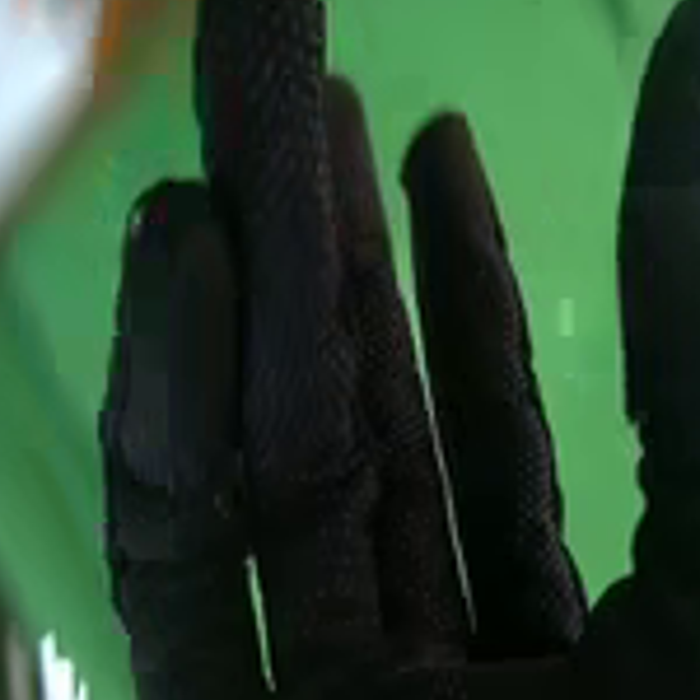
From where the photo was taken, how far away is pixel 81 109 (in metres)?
0.38

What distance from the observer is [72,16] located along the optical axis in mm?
310

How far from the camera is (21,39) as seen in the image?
0.957 ft

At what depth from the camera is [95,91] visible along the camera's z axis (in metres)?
0.38

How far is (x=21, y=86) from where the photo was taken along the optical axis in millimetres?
318

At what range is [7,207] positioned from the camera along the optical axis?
392 millimetres

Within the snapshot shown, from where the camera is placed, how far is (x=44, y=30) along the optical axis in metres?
0.30

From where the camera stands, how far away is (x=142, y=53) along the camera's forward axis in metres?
0.40

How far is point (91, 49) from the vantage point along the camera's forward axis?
0.34 m
